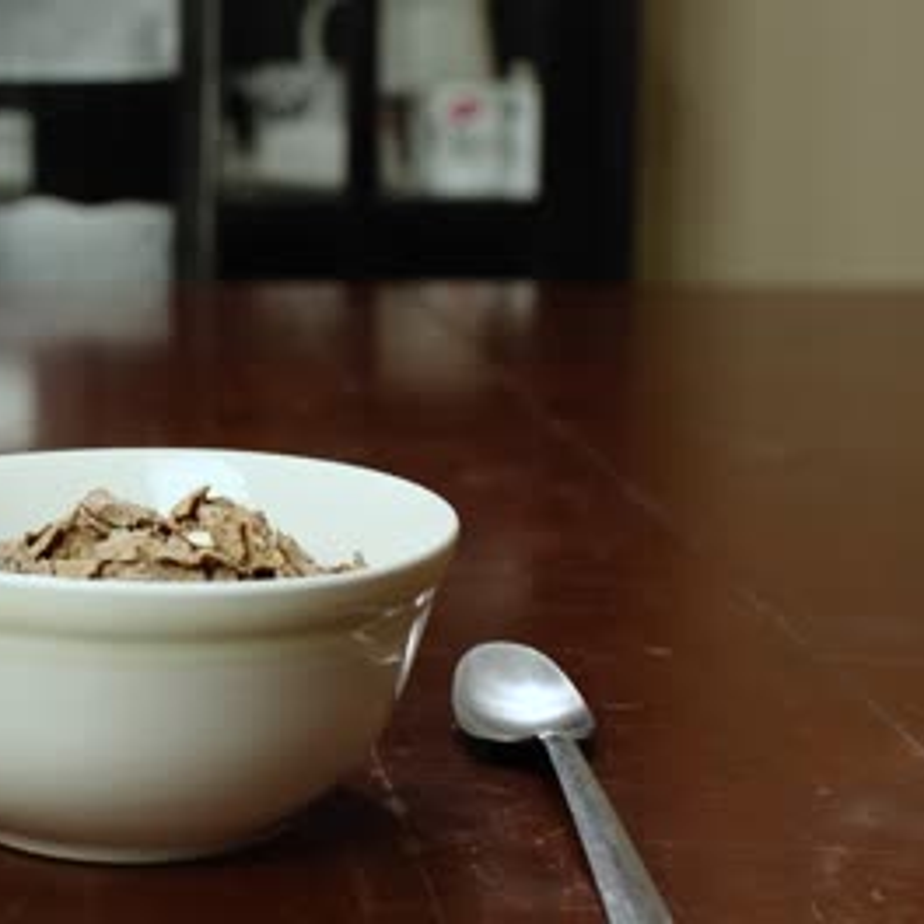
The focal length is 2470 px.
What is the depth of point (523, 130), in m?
4.012
